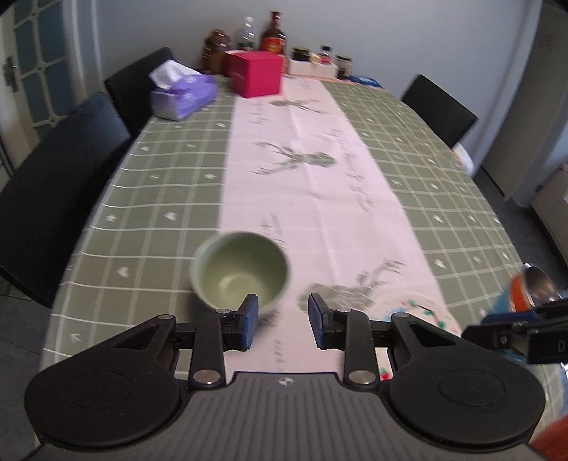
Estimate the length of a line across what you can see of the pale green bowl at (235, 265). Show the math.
Actual size: about 9.7 cm
Edges: (191, 264), (288, 279)
Apparent size = sqrt((288 - 191)^2 + (279 - 264)^2) = 98 px
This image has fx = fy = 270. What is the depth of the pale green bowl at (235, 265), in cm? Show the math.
Distance from the camera = focal length * actual size / apparent size = 270 * 9.7 / 98 = 26.7 cm
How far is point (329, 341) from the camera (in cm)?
9.9
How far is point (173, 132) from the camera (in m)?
0.508
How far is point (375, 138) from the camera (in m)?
0.587
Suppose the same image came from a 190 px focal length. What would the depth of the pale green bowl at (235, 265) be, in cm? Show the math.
Distance from the camera = focal length * actual size / apparent size = 190 * 9.7 / 98 = 18.8 cm
